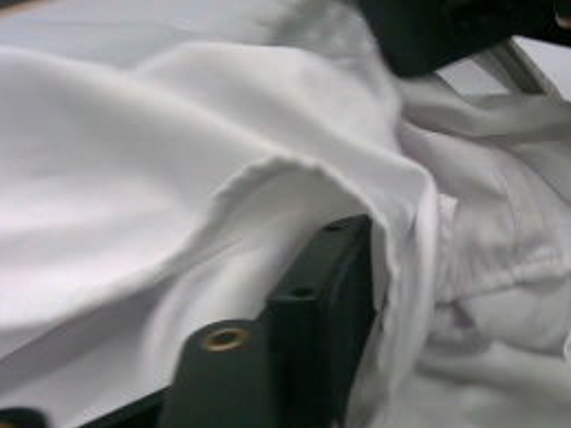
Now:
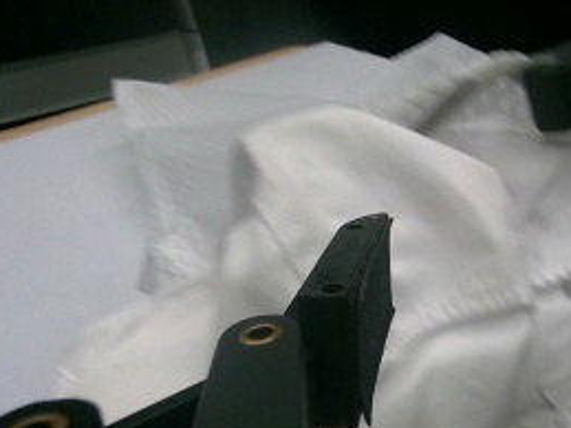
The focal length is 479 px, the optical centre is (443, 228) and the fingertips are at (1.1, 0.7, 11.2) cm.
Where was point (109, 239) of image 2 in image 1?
out of view
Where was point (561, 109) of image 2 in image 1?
[413, 42]
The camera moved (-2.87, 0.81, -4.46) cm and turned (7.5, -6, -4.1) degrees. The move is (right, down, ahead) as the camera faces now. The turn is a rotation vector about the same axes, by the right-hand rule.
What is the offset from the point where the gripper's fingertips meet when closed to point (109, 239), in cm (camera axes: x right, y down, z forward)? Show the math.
In image 1: out of view, so can't triangulate
Estimated depth ≈ 27.1 cm
Right of the camera ≈ -19.1 cm
Down from the camera ≈ 0.6 cm
Offset = (right, down, depth) - fingertips = (-19.1, 0.6, 27.1) - (1.1, 0.7, 11.2) = (-20.2, -0.1, 15.9) cm
If I closed now, would that point be between the fingertips? no
